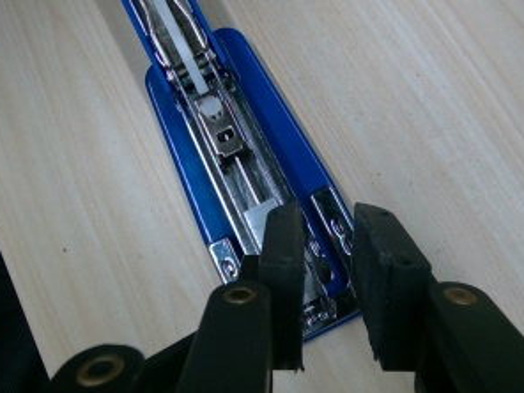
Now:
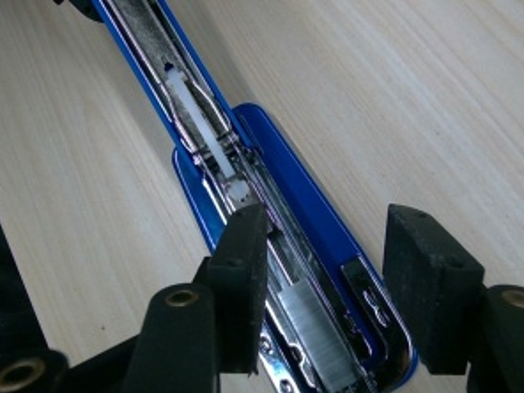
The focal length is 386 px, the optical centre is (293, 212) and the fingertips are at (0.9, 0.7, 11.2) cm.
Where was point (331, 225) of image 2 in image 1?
[304, 156]
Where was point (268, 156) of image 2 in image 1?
[245, 82]
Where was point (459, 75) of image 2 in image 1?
[444, 18]
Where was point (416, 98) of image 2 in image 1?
[400, 38]
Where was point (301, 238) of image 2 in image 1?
[272, 162]
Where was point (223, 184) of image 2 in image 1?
[196, 101]
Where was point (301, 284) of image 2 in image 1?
[268, 204]
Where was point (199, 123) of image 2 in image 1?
[176, 40]
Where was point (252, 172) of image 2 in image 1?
[226, 92]
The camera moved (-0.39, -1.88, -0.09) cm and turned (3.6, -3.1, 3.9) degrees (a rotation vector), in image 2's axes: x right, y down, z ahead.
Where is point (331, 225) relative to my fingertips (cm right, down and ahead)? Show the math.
Same point in image 1: (304, 156)
Lens distortion: small
With the camera's turn undone = (304, 156) rotated by (-3.6, 3.1, -3.9) degrees = (322, 179)
Parallax in y = 179 - 225 = -46 px
Pixels from centre = 179 - 212 = -33 px
Depth = (focal length * move down - pixels from centre * move ahead) / parallax = (386 * (-1.88) - (-33) * (-0.09)) / (-46) = (-725.68 - 2.97) / (-46) = -728.65 / (-46) = 15.8 cm
Right of the camera = (x - centre x) * depth / focal length = (331 - 293) * 15.8 / 386 = 1.6 cm
Down from the camera = (y - centre y) * depth / focal length = (225 - 212) * 15.8 / 386 = 0.5 cm
Offset = (right, down, depth) - fingertips = (1.6, 0.5, 15.8) - (0.9, 0.7, 11.2) = (0.7, -0.2, 4.6) cm
Would closing now pinch that exact spot? no
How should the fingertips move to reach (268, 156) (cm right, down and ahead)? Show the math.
Same point in image 1: (245, 82)
Lens distortion: small
With the camera's turn undone = (245, 82) rotated by (-3.6, 3.1, -3.9) degrees = (259, 112)
Parallax in y = 112 - 156 = -44 px
Pixels from centre = 112 - 212 = -100 px
Depth = (focal length * move down - pixels from centre * move ahead) / parallax = (386 * (-1.88) - (-100) * (-0.09)) / (-44) = (-725.68 - 9) / (-44) = -734.68 / (-44) = 16.7 cm
Right of the camera = (x - centre x) * depth / focal length = (268 - 293) * 16.7 / 386 = -1.1 cm
Down from the camera = (y - centre y) * depth / focal length = (156 - 212) * 16.7 / 386 = -2.4 cm
Offset = (right, down, depth) - fingertips = (-1.1, -2.4, 16.7) - (0.9, 0.7, 11.2) = (-2.0, -3.1, 5.5) cm
Would closing now pinch that exact spot? no
